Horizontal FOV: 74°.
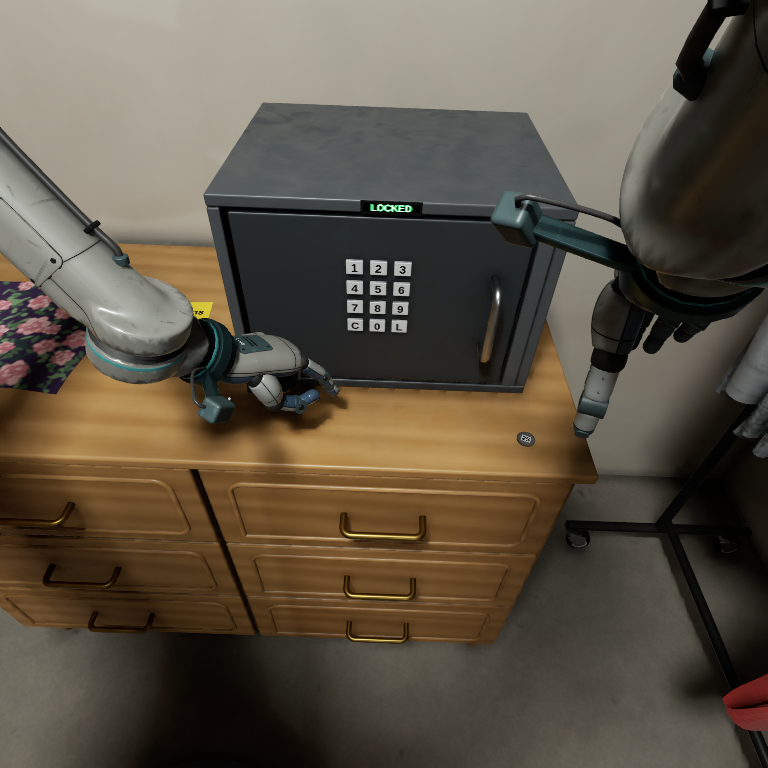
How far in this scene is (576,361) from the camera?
1207mm

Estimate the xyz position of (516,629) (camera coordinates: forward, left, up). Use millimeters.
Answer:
(1192, -311, -576)

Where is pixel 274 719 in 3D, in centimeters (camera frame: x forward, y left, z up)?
(105.0, 22.6, -69.4)

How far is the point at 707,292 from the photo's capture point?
22.7 centimetres

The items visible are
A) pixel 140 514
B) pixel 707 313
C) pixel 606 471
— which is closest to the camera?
pixel 707 313

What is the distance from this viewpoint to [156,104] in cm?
83.9

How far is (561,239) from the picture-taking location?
0.25 m

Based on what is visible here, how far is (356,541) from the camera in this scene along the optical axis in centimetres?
75.7

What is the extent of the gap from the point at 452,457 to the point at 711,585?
3.474 ft

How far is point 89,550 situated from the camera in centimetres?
79.9

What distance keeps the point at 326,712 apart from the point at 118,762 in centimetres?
40.8

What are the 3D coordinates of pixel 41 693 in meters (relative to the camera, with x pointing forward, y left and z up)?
(1.071, 0.722, -0.653)

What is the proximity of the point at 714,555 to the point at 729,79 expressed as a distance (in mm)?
1534

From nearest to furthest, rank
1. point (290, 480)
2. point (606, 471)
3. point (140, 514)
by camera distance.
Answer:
point (290, 480) < point (140, 514) < point (606, 471)

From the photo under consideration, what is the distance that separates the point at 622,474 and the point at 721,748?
67.4 cm

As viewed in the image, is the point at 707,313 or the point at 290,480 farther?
the point at 290,480

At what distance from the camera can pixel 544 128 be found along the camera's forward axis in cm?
84.9

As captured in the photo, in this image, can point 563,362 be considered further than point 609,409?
No

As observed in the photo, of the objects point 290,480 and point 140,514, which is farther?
point 140,514

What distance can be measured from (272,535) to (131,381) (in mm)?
406

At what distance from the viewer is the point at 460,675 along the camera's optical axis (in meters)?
1.12

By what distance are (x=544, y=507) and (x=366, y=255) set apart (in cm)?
40.7

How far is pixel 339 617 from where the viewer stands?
97.1cm
